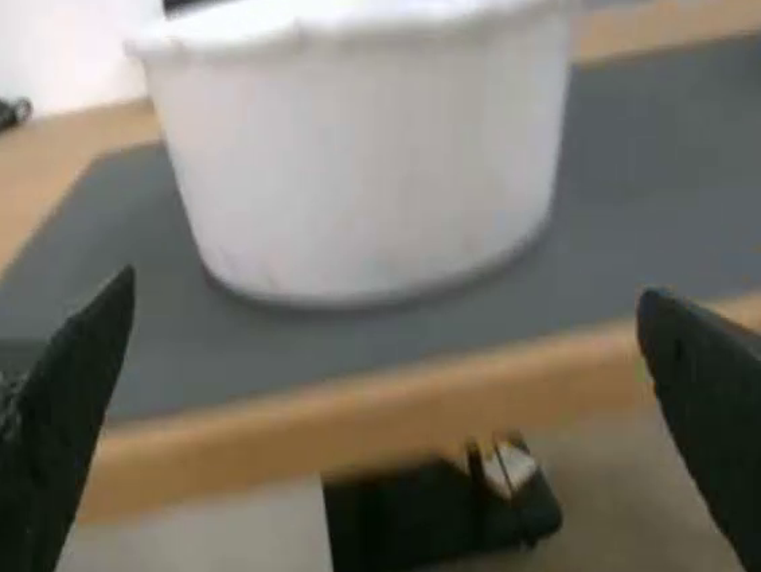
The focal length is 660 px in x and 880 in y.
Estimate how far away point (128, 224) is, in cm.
43.8
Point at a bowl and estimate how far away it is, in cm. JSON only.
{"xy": [369, 139], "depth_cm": 26.0}
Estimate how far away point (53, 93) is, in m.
0.83
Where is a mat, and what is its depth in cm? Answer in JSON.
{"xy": [737, 160], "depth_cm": 37.7}
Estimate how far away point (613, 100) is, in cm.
50.4
